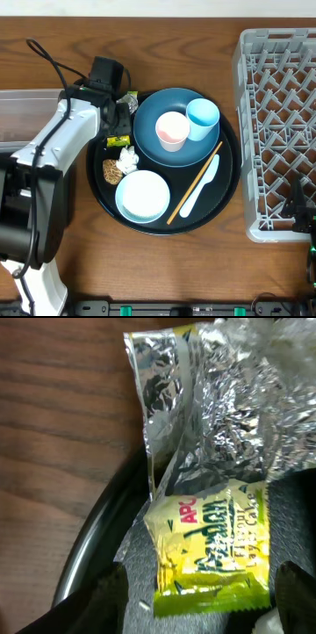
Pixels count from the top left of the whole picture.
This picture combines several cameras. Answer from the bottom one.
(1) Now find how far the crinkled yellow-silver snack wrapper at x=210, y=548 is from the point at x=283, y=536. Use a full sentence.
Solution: The distance from the point at x=283, y=536 to the crinkled yellow-silver snack wrapper at x=210, y=548 is 3.9 cm.
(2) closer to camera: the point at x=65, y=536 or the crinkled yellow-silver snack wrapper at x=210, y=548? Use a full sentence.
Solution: Between the point at x=65, y=536 and the crinkled yellow-silver snack wrapper at x=210, y=548, the lens is nearest to the crinkled yellow-silver snack wrapper at x=210, y=548.
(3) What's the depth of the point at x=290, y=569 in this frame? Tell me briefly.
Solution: The depth of the point at x=290, y=569 is 8.2 cm.
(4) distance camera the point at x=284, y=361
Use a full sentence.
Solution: In this image, the depth of the point at x=284, y=361 is roughly 8.6 cm.
